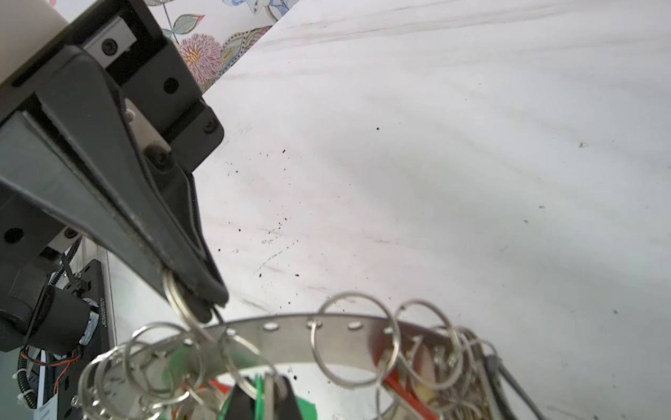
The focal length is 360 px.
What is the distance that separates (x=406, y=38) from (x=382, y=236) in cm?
24.1

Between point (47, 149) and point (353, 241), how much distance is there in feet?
0.828

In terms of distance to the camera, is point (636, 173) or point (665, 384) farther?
point (636, 173)

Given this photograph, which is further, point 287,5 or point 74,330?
point 287,5

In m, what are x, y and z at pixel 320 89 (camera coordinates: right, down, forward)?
(-0.021, -0.143, 0.448)

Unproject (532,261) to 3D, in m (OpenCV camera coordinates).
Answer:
(0.121, 0.030, 0.261)

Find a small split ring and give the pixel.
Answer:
[180,294]

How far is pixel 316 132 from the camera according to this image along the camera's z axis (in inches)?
16.16

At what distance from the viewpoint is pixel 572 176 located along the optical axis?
11.02 inches

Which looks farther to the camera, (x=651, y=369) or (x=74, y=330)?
(x=74, y=330)

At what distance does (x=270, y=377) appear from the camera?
0.089 metres

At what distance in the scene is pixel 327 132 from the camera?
40.2 cm

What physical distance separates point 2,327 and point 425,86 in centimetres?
46.7

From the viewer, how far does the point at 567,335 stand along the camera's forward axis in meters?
0.234

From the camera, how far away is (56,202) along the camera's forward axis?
0.083 m

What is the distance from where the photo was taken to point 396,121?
1.216ft

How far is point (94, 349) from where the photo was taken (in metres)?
0.355

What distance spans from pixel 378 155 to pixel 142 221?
28.9 centimetres
